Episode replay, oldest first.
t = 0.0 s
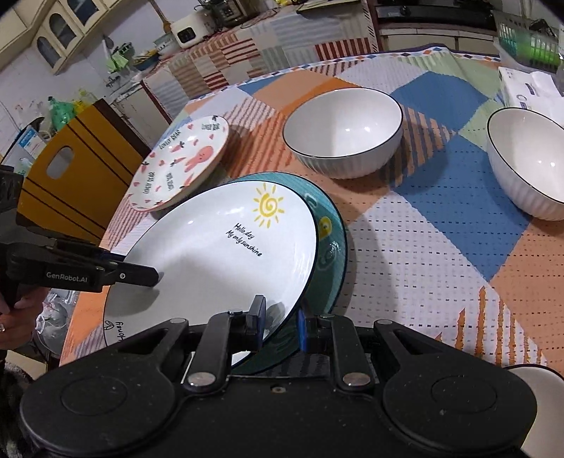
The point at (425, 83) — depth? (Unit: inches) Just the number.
12
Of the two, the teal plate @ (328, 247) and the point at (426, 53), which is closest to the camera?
teal plate @ (328, 247)
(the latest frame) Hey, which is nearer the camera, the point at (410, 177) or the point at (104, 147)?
point at (410, 177)
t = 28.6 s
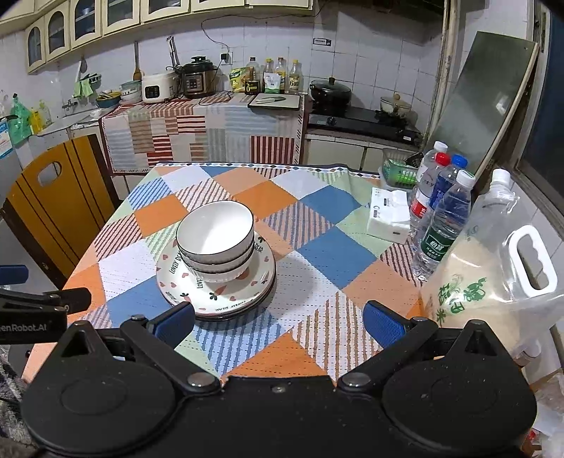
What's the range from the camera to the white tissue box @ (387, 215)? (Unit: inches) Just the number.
21
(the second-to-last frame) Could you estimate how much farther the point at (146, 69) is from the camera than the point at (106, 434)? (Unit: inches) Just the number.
52
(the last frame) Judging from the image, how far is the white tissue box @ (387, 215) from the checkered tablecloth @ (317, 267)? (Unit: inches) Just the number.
8
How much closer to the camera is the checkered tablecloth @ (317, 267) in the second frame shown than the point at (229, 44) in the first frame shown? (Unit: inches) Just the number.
20
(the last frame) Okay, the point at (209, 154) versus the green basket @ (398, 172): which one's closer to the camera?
green basket @ (398, 172)
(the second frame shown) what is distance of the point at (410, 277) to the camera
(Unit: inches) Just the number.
19
